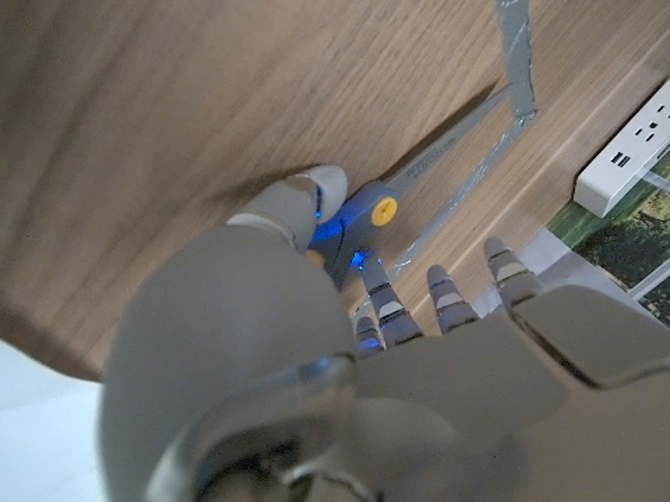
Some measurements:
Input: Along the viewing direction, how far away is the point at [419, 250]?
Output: I'd estimate 243 millimeters.
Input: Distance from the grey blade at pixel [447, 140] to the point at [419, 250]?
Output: 98 millimeters or so.
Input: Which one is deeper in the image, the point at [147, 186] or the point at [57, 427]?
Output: The point at [57, 427] lies farther out.
